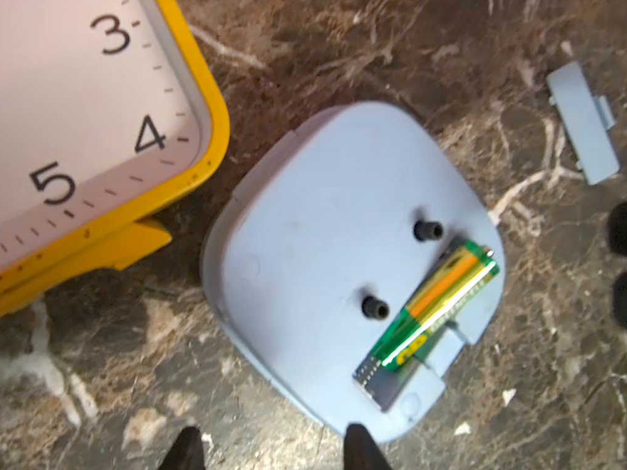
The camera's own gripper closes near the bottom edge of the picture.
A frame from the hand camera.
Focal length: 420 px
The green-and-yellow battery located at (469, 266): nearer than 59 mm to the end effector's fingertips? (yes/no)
no
